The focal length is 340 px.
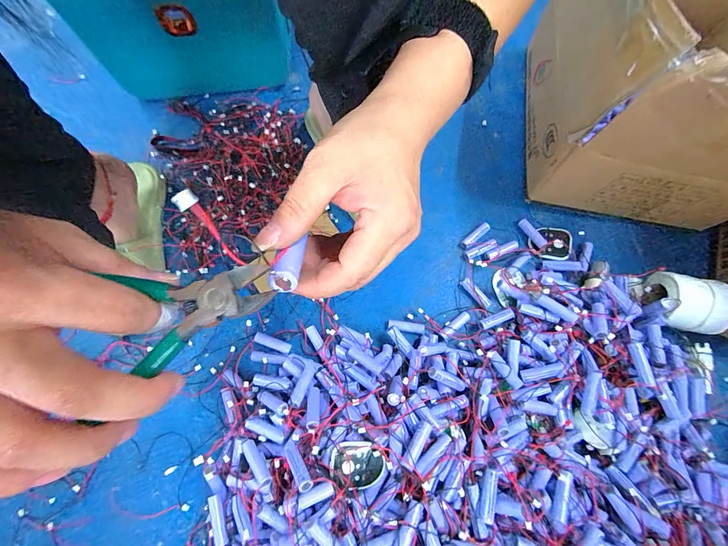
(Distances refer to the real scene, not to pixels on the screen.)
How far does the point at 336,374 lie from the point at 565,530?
29.0cm

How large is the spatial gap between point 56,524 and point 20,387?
45.3 cm

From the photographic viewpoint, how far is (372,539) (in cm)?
33.6

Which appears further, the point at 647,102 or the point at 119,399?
the point at 647,102

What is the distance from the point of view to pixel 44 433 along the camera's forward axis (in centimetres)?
12.1

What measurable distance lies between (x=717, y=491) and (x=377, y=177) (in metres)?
0.568

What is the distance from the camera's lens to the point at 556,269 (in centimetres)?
50.2

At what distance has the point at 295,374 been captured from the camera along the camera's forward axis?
1.398 ft

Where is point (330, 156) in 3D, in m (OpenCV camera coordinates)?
(-0.016, -0.056, 0.164)

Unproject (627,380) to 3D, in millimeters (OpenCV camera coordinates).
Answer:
(320, 131, 413)

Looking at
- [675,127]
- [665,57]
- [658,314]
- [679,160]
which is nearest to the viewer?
[665,57]

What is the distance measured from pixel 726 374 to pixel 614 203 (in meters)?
0.287

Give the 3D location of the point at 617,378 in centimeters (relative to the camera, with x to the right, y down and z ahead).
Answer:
(31.2, 13.0, 42.0)

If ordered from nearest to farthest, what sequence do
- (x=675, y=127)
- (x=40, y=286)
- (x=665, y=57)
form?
(x=40, y=286) < (x=665, y=57) < (x=675, y=127)

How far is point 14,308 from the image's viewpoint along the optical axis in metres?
0.113

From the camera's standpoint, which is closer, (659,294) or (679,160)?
(679,160)

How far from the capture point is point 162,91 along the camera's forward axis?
1.921 ft

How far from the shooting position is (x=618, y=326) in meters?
0.421

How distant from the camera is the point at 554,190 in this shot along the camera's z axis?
0.470 metres

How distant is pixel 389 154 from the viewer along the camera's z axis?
163 millimetres

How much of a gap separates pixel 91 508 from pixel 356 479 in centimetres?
32.6

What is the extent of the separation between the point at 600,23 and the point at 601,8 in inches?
0.77

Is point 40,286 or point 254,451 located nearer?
point 40,286
